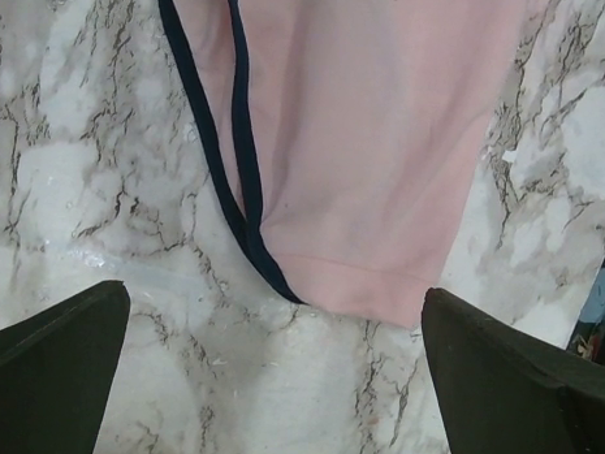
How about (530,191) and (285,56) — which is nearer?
(285,56)

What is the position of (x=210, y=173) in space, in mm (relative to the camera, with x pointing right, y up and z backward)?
(-39, 22, -214)

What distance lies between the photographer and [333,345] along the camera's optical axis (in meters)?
0.240

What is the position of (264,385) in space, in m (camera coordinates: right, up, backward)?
(-0.018, -0.074, -0.237)

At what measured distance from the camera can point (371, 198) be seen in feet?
0.758

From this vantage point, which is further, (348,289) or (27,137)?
(348,289)

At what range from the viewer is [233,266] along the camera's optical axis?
22.3cm

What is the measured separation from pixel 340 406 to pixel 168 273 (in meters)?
0.106

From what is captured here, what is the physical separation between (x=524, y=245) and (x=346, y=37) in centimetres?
13.2

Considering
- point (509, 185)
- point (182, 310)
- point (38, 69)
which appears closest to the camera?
point (38, 69)

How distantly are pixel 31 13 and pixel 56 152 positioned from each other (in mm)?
52

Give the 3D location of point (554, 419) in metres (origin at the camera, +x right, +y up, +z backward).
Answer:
(0.036, -0.028, -0.073)

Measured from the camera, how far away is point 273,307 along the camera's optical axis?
23.1 centimetres

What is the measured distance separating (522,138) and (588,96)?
39 millimetres

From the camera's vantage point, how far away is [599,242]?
0.853 ft

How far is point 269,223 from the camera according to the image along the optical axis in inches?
8.79

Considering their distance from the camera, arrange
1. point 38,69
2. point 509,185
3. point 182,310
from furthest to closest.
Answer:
point 509,185 > point 182,310 > point 38,69

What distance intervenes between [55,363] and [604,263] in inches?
10.86

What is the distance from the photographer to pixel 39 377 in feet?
0.319

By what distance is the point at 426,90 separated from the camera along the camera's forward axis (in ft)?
0.746

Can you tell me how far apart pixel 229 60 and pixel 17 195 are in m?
0.101

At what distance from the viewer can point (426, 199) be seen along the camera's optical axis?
23.7cm
